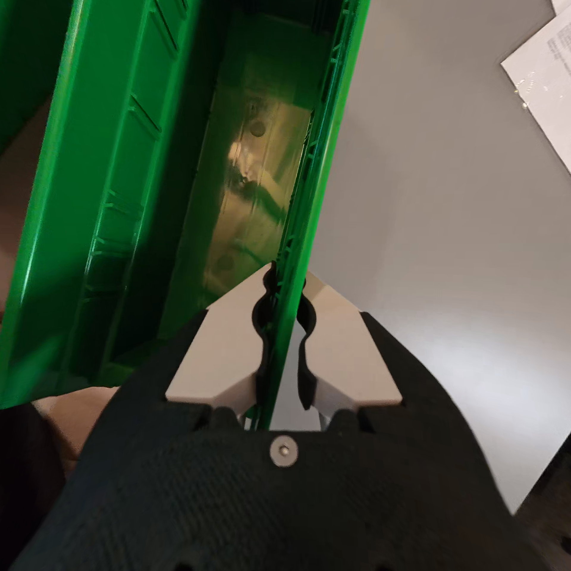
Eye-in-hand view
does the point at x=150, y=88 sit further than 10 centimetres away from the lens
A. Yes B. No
A.
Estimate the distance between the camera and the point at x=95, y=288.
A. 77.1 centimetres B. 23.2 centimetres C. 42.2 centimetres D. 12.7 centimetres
D.
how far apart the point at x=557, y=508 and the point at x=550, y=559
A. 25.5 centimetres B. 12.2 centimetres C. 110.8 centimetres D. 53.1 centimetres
A.
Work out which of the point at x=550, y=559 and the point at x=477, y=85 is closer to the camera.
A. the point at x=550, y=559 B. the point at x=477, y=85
B.
